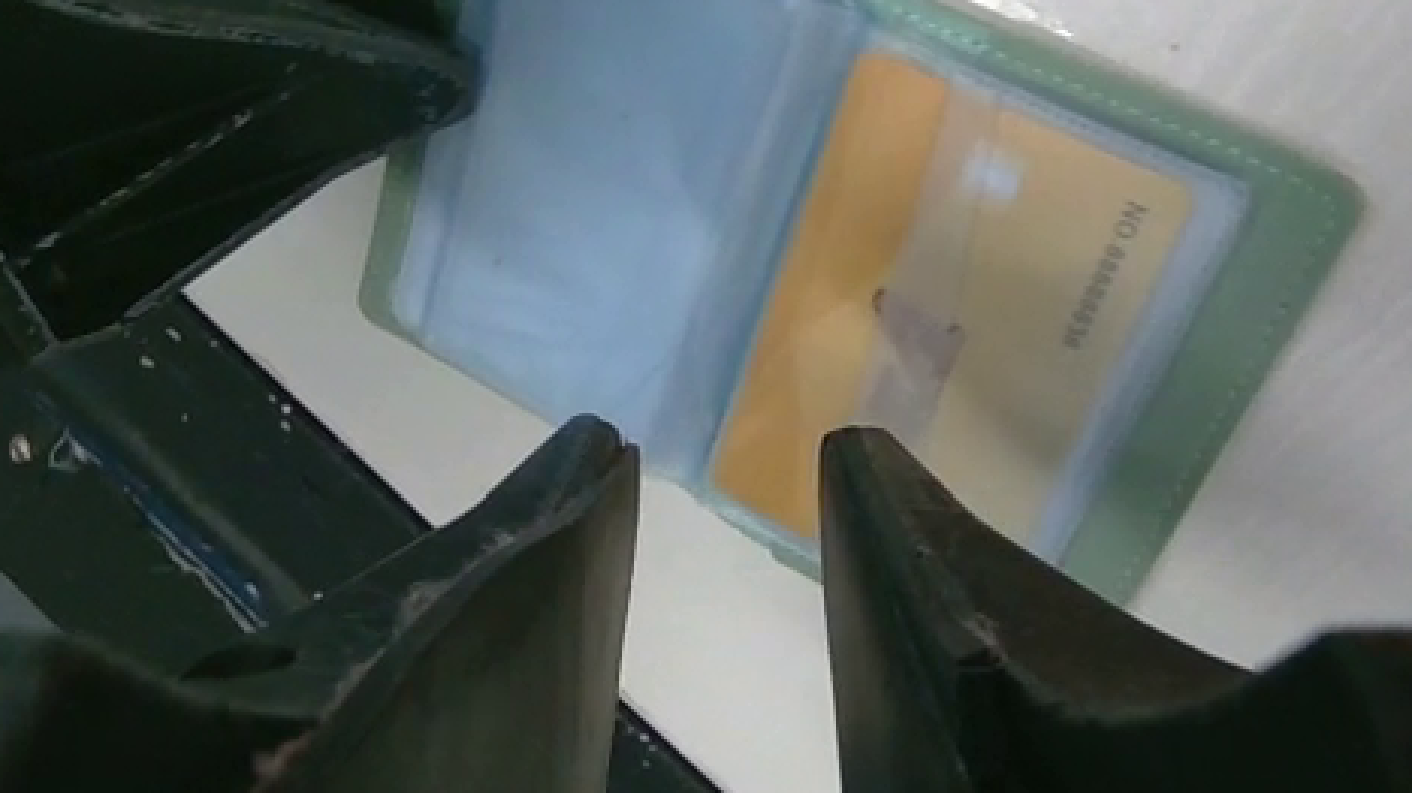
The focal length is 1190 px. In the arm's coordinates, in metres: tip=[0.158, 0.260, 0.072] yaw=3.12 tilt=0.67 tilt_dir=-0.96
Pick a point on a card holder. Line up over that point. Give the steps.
Card holder: at (761, 197)
Where the gripper would land: (871, 297)
Error right in the image ≈ -0.020 m
Error up in the image ≈ 0.016 m
Image right, in the arm's axes = (cos(yaw), sin(yaw)) = (cos(3.12), sin(3.12)) = (-1.000, 0.022)
Image up, in the arm's axes = (-sin(yaw), cos(yaw)) = (-0.022, -1.000)
Move = error right · image right + error up · image up = -0.020 · (-1.000, 0.022) + 0.016 · (-0.022, -1.000) = (0.020, -0.016) m
New position = tip + move = (0.158, 0.260) + (0.020, -0.016) = (0.178, 0.244) m
Length of the move = √(0.020² + (-0.016)²) = 0.026 m
Lined up to begin with (within 0.02 m)? 0.026 ≥ 0.02, so no
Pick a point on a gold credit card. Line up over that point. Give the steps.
Gold credit card: at (969, 272)
Where the gripper would land: (871, 297)
Error right in the image ≈ 0.016 m
Error up in the image ≈ 0.007 m
Image right, in the arm's axes = (cos(yaw), sin(yaw)) = (cos(3.12), sin(3.12)) = (-1.000, 0.022)
Image up, in the arm's axes = (-sin(yaw), cos(yaw)) = (-0.022, -1.000)
Move = error right · image right + error up · image up = 0.016 · (-1.000, 0.022) + 0.007 · (-0.022, -1.000) = (-0.016, -0.007) m
New position = tip + move = (0.158, 0.260) + (-0.016, -0.007) = (0.142, 0.253) m
Length of the move = √((-0.016)² + (-0.007)²) = 0.017 m
Lined up to begin with (within 0.02 m)? 0.017 < 0.02, so yes
